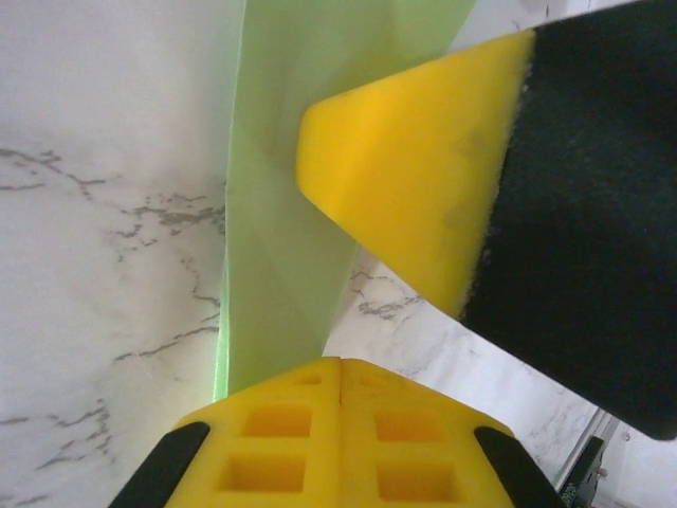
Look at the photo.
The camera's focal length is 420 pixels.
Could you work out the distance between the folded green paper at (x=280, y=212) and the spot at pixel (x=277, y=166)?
0.3 inches.

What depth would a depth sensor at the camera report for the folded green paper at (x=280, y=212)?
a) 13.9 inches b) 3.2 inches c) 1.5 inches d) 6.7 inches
b)

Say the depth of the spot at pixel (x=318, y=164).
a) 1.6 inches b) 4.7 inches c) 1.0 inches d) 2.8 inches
d)

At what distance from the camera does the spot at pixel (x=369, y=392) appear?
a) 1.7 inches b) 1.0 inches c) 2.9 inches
c)

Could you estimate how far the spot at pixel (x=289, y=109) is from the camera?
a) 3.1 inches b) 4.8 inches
a)

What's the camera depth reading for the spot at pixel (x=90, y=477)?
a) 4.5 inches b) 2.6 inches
b)

